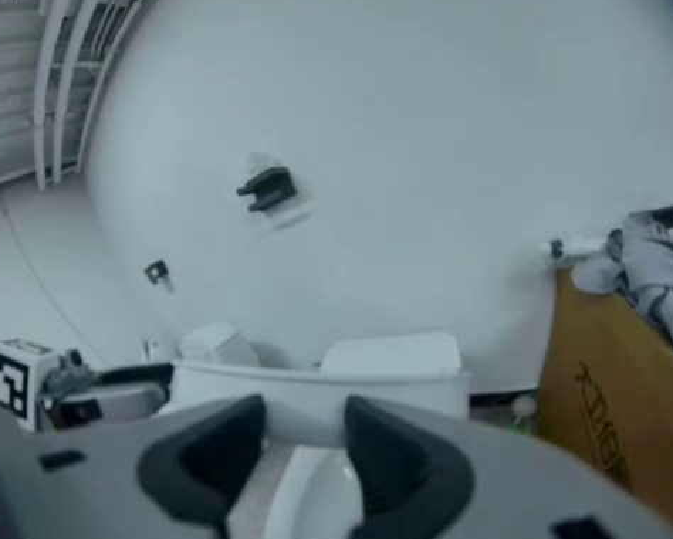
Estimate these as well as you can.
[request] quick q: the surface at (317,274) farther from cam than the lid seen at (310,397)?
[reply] Yes.
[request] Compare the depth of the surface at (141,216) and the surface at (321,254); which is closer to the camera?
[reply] The nearer to the camera, of the surface at (141,216) and the surface at (321,254), is the surface at (321,254).
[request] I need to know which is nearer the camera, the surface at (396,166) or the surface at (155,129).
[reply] Comparing how far the surface at (396,166) and the surface at (155,129) are from the camera, the nearer is the surface at (396,166).
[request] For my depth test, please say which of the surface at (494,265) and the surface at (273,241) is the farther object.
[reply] Between the surface at (273,241) and the surface at (494,265), the one that lies farther from the camera is the surface at (273,241).
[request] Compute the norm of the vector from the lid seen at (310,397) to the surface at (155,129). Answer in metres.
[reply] A string stretched from the lid seen at (310,397) to the surface at (155,129) would measure 1.418 m.
